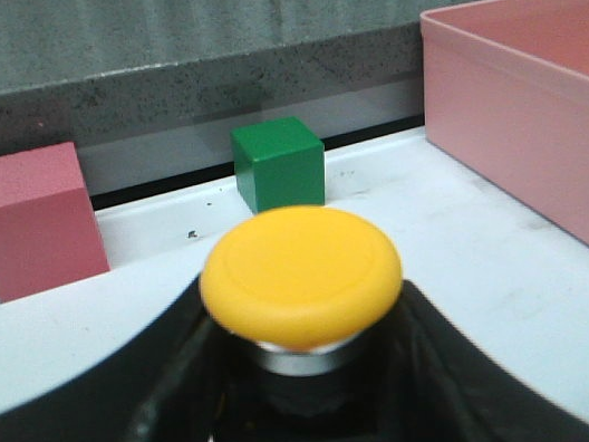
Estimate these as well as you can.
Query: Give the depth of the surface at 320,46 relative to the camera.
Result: 38.2cm
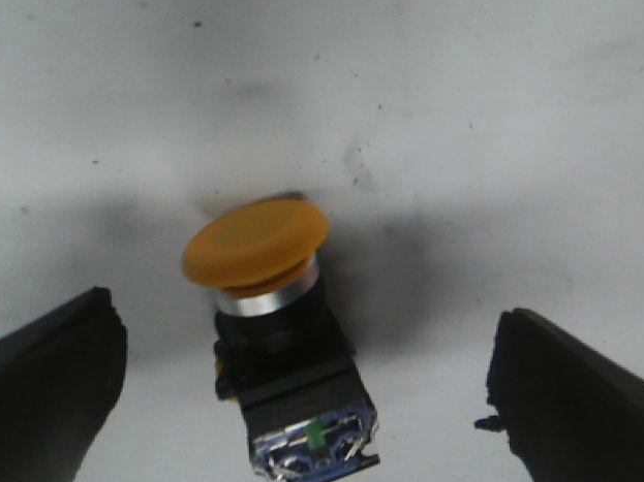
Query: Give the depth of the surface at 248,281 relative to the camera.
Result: 12.4cm
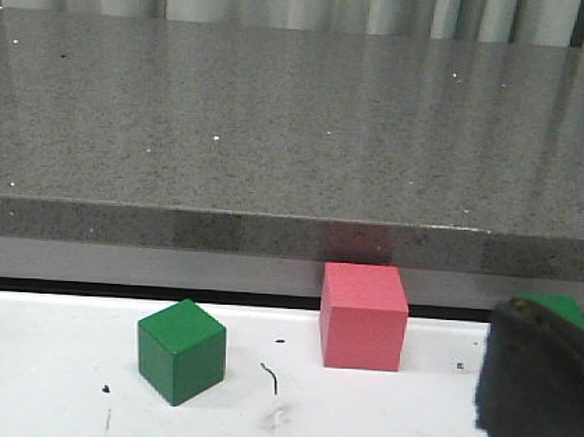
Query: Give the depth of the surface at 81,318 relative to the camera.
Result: 57.7cm
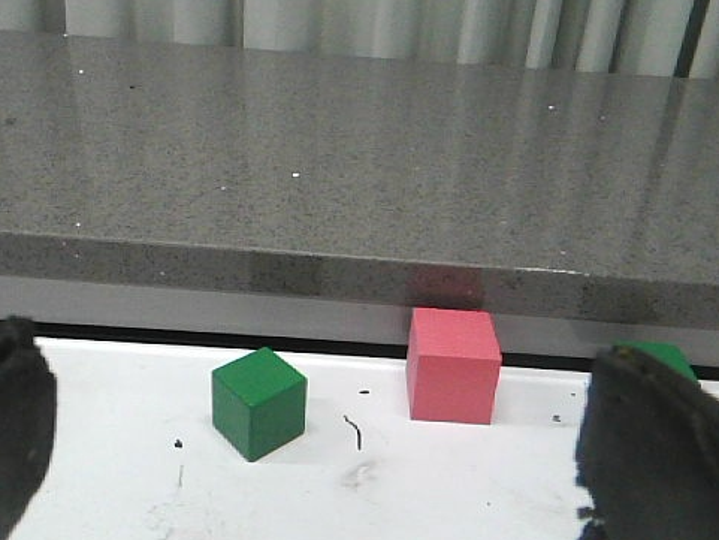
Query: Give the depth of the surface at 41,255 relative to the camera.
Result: 57.4cm
